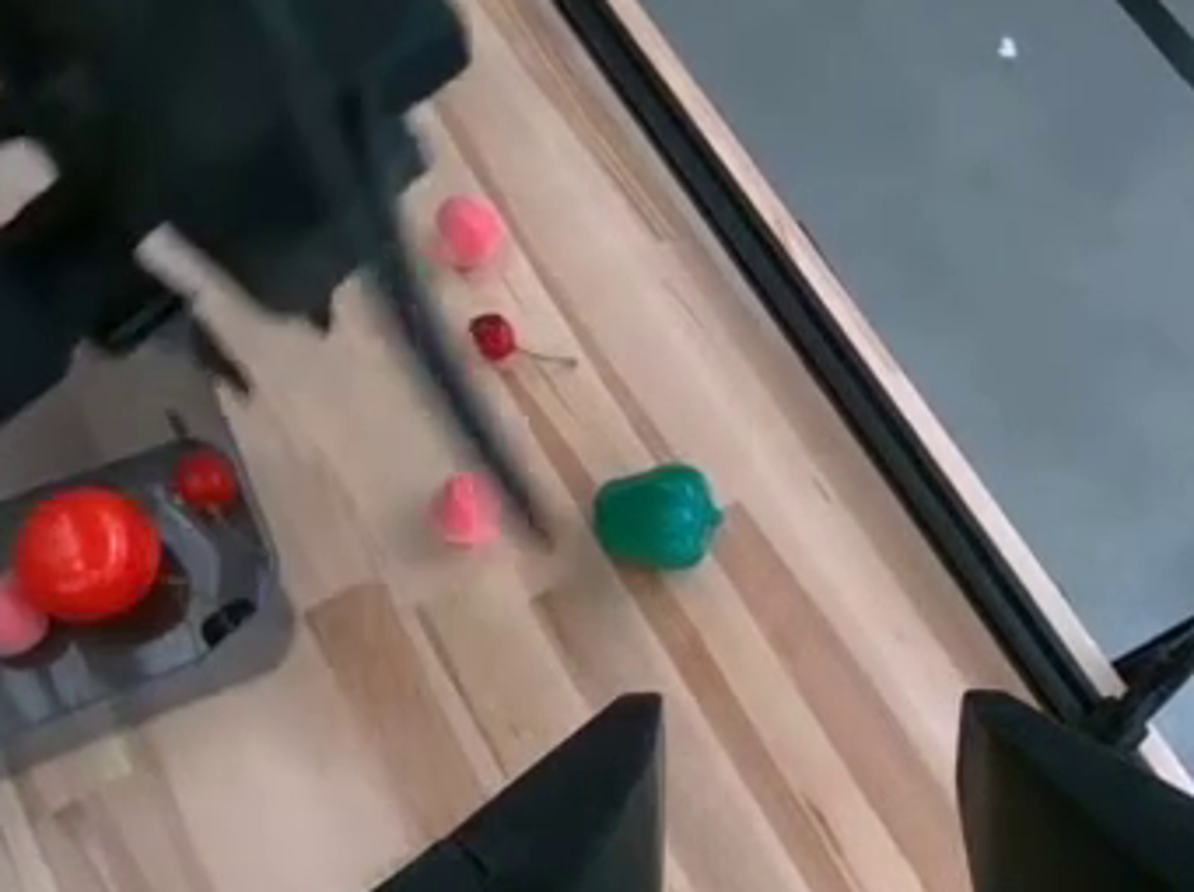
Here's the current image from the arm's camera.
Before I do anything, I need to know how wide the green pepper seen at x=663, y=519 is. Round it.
0.06 m
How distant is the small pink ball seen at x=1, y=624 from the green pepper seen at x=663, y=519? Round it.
0.28 m
